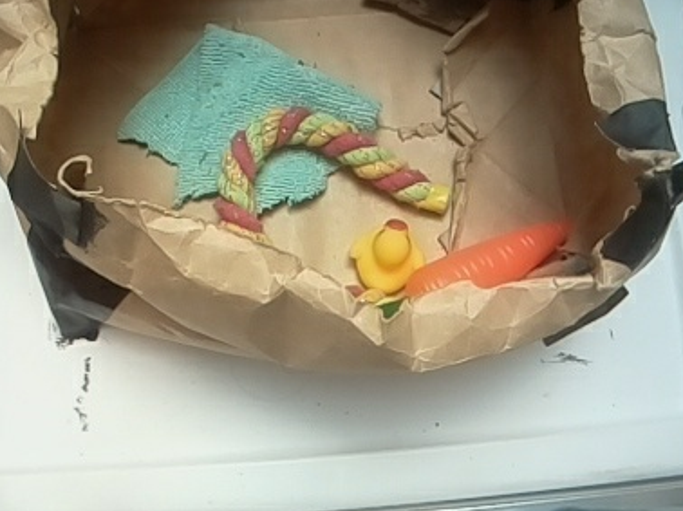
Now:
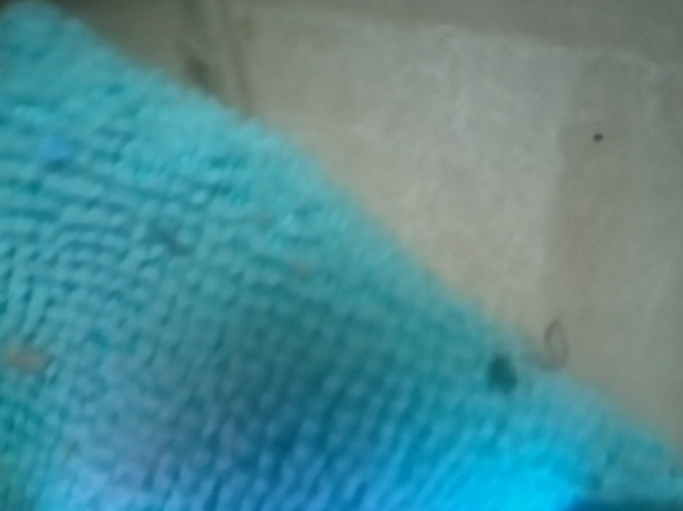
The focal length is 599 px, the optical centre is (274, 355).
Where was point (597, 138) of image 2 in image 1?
[319, 34]
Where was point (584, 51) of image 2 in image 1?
[312, 17]
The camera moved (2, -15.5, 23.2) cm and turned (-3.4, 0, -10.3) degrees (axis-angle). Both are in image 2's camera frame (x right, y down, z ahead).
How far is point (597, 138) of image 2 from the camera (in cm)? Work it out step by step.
Same point in image 1: (319, 34)
Lens distortion: too large to triangulate
Depth by eye ≈ 6.3 cm
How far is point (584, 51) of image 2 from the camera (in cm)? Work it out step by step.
Same point in image 1: (312, 17)
Lens distortion: too large to triangulate
Depth by eye ≈ 6.1 cm
